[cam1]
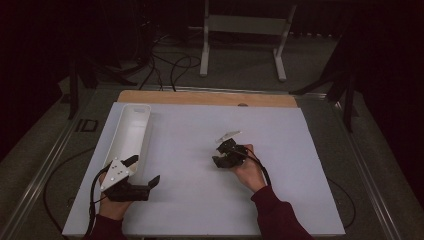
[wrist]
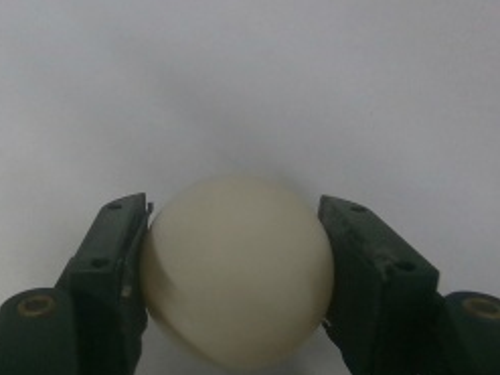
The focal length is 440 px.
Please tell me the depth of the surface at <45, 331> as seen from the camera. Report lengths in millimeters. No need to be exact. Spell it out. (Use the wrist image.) fifty-eight millimetres
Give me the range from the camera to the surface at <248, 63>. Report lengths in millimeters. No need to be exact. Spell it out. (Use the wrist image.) one hundred sixty-two millimetres
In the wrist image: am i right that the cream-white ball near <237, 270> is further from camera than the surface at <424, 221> no
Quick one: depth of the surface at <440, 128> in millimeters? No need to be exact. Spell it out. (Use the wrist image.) one hundred sixty-four millimetres
